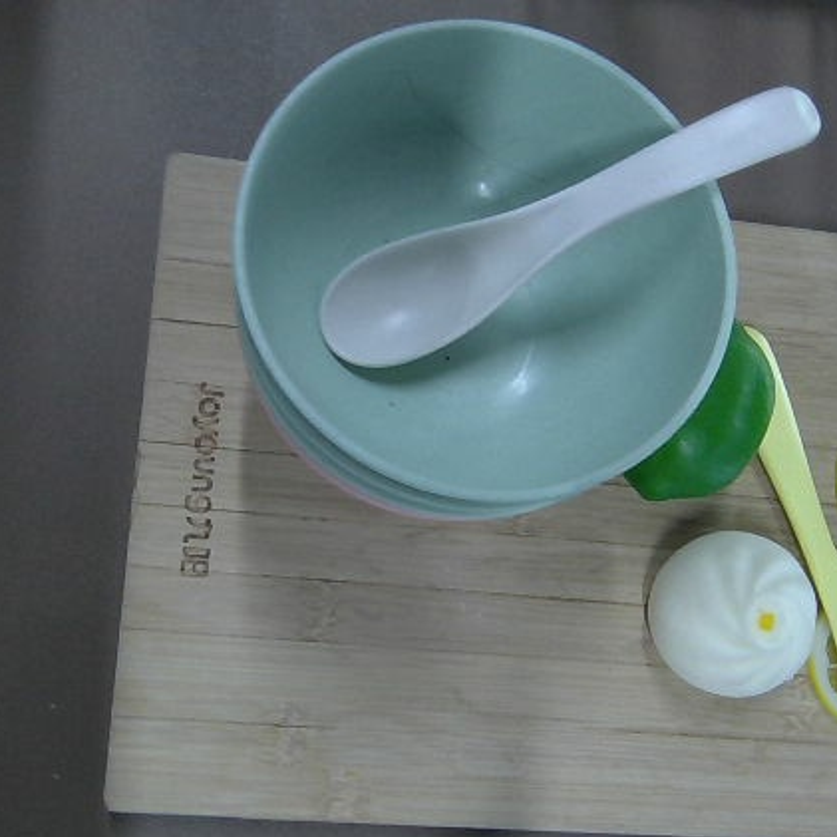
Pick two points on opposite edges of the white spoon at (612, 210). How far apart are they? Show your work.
Actual size ≈ 14.9 cm
Edges: (325, 334), (820, 122)
Size in pixels = √((820 − 325)² + (334 − 122)²) = 538 px
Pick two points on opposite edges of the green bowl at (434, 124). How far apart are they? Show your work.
Actual size ≈ 13.5 cm
Edges: (303, 82), (663, 441)
Size in pixels = √((663 − 303)² + (441 − 82)²) = 508 px
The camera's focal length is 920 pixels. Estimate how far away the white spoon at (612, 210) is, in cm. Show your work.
Depth = focal length × actual size / size in pixels = 920 × 14.9 / 538 = 25.5 cm
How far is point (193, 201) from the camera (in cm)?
34.4
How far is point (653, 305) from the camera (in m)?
0.278
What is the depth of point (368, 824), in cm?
34.2
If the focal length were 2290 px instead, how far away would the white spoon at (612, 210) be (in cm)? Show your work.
Depth = focal length × actual size / size in pixels = 2290 × 14.9 / 538 = 63.4 cm
